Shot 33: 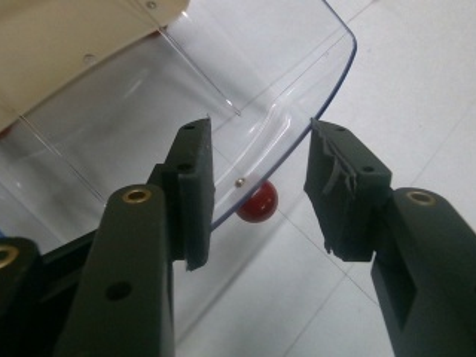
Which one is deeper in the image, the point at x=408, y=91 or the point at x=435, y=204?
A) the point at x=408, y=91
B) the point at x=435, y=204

A) the point at x=408, y=91

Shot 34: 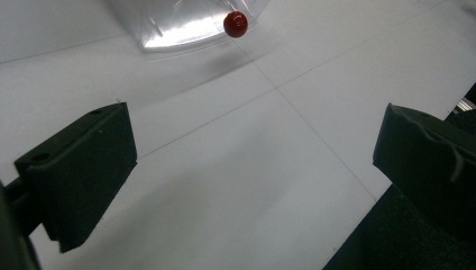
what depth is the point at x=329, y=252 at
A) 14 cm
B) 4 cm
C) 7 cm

A) 14 cm

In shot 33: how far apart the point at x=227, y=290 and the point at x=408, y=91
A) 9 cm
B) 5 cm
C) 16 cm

C) 16 cm

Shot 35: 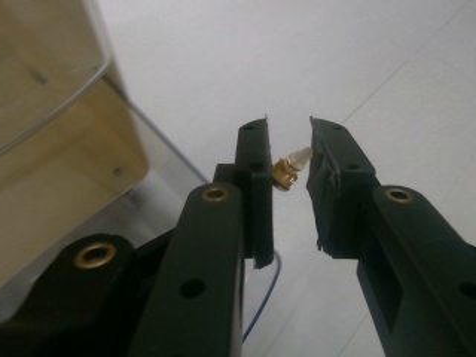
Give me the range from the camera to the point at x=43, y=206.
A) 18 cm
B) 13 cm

A) 18 cm

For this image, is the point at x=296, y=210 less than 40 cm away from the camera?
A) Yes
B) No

A) Yes

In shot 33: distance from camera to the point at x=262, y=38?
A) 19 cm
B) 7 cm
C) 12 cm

A) 19 cm

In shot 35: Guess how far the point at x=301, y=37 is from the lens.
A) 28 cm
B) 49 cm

A) 28 cm

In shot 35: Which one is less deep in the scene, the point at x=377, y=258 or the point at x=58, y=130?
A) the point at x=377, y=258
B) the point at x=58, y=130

A) the point at x=377, y=258

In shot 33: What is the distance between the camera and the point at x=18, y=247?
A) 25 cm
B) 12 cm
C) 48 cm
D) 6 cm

D) 6 cm

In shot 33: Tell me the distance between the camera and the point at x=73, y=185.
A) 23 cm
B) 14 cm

B) 14 cm

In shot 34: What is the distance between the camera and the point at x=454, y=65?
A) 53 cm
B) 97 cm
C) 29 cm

C) 29 cm

